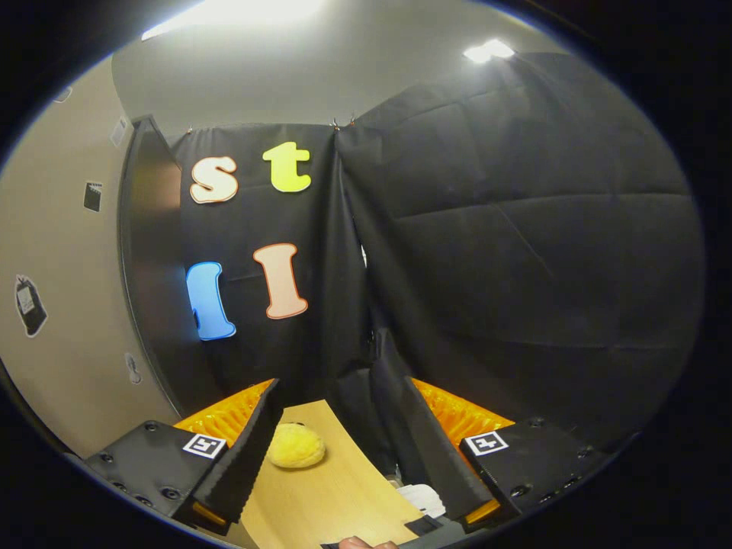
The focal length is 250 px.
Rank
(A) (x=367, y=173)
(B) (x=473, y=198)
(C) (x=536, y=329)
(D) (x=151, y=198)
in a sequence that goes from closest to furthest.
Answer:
(D) (x=151, y=198)
(C) (x=536, y=329)
(B) (x=473, y=198)
(A) (x=367, y=173)

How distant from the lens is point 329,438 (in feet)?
1.940

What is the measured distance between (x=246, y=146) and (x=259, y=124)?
0.569 feet

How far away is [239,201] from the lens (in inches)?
32.63

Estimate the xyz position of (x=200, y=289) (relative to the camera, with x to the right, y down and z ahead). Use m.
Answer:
(-0.570, 0.056, 0.710)

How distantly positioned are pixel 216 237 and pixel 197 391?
0.641 meters

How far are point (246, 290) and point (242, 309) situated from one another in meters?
0.087

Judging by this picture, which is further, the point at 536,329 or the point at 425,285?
the point at 425,285

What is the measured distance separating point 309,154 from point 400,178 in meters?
0.519

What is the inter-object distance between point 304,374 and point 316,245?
624 millimetres

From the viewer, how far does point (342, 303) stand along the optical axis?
96.5 cm

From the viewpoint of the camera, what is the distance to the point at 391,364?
0.855 m

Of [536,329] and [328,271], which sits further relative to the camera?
[328,271]

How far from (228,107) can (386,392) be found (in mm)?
1649

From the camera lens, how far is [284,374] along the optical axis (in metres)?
0.899

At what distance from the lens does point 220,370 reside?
2.489 feet

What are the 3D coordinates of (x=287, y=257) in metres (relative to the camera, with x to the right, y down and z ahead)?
(-0.305, -0.078, 0.922)

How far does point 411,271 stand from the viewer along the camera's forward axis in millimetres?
755

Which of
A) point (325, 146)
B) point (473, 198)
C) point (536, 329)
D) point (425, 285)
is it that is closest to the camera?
point (536, 329)

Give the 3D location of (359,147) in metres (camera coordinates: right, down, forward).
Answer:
(-0.013, -0.592, 0.883)

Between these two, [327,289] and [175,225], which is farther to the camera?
[327,289]

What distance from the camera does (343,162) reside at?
98.2 cm

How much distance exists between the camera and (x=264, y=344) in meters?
0.863
